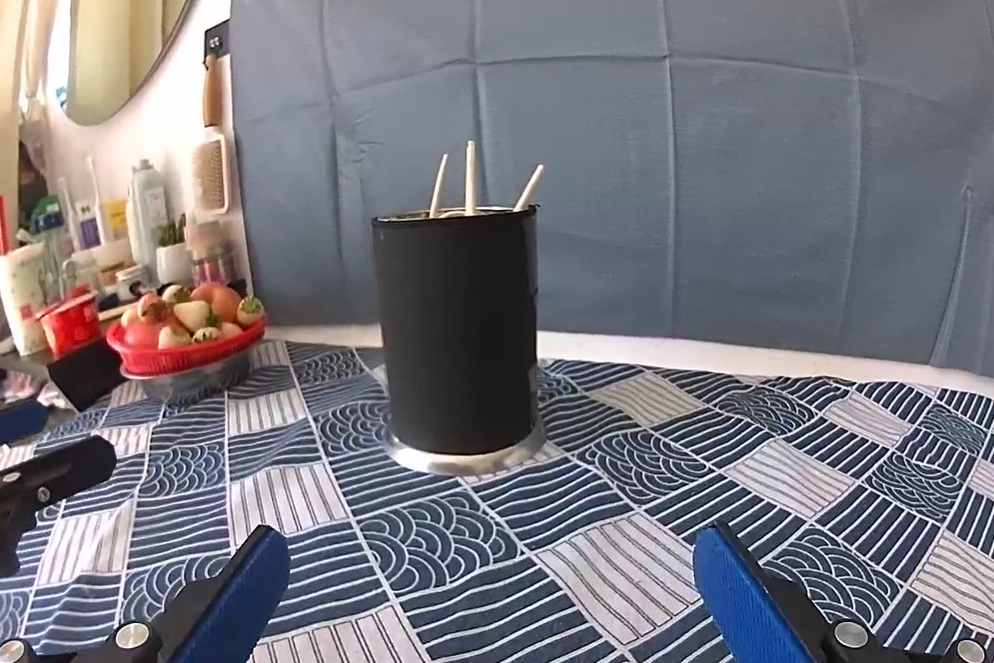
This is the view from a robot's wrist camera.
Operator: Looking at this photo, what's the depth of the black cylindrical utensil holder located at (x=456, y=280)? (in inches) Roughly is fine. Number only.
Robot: 11
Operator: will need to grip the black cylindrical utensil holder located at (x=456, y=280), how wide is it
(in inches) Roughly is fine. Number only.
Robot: 4
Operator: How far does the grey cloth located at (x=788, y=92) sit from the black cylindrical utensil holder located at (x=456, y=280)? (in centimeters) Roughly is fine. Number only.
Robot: 41
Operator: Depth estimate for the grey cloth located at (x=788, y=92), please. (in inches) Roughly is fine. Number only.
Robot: 15
